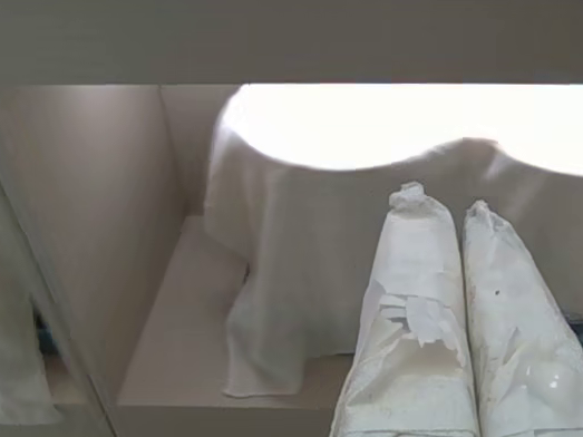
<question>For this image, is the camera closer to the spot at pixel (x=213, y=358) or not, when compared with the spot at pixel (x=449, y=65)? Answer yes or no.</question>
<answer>no</answer>
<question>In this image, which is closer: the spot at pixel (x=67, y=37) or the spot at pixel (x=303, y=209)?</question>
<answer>the spot at pixel (x=67, y=37)</answer>
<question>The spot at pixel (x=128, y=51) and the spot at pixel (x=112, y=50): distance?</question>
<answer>1.2 centimetres</answer>
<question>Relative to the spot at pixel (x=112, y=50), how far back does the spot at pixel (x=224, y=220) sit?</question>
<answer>31.9 centimetres</answer>
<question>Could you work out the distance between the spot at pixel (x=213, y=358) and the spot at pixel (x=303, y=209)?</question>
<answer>24.2 centimetres</answer>
